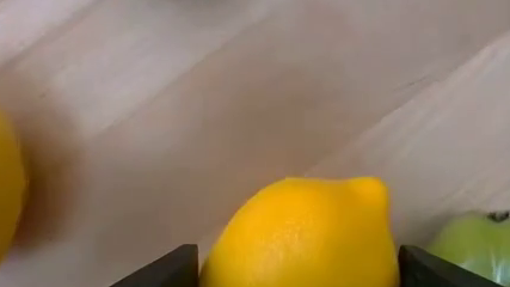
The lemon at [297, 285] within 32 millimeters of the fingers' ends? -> Yes.
